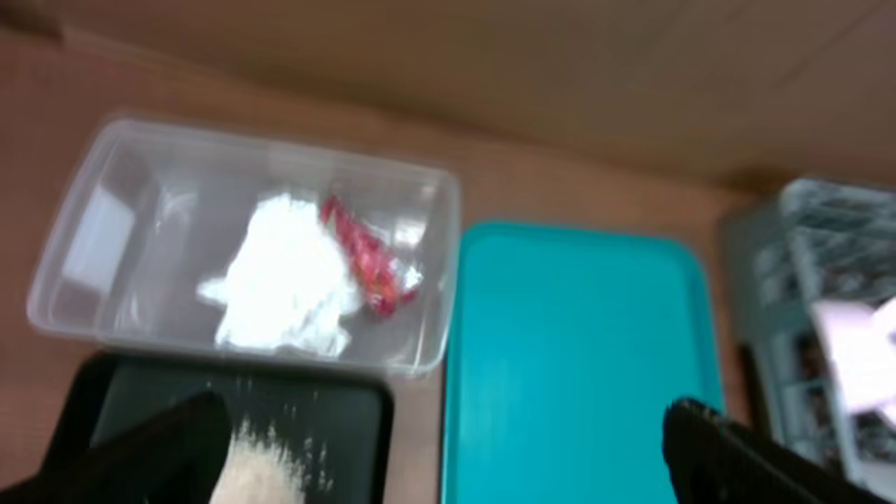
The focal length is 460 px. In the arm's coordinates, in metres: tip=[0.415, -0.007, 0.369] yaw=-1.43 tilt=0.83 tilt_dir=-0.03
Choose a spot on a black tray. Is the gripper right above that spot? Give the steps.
Black tray: at (325, 408)
Going straight down, the gripper lands at: (375, 420)
Error right in the image ≈ -0.048 m
Error up in the image ≈ 0.010 m
Image right, in the arm's axes = (cos(yaw), sin(yaw)) = (cos(-1.43), sin(-1.43)) = (0.140, -0.990)
Image up, in the arm's axes = (-sin(yaw), cos(yaw)) = (0.990, 0.140)
Move = error right × image right + error up × image up = -0.048 × (0.140, -0.990) + 0.010 × (0.990, 0.140) = (0.003, 0.049) m
Goal = tip + move = (0.415, -0.007) + (0.003, 0.049) = (0.418, 0.042) m
Length of the move = √(0.003² + 0.049²) = 0.049 m
Lined up (within 0.02 m)? 0.049 ≥ 0.02, so no
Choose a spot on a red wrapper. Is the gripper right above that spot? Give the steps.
Red wrapper: at (387, 277)
Going straight down, the gripper lands at: (375, 420)
Error right in the image ≈ 0.001 m
Error up in the image ≈ 0.138 m
Image right, in the arm's axes = (cos(yaw), sin(yaw)) = (cos(-1.43), sin(-1.43)) = (0.140, -0.990)
Image up, in the arm's axes = (-sin(yaw), cos(yaw)) = (0.990, 0.140)
Move = error right × image right + error up × image up = 0.001 × (0.140, -0.990) + 0.138 × (0.990, 0.140) = (0.137, 0.018) m
Goal = tip + move = (0.415, -0.007) + (0.137, 0.018) = (0.552, 0.011) m
Length of the move = √(0.137² + 0.018²) = 0.138 m
Lined up (within 0.02 m)? 0.138 ≥ 0.02, so no
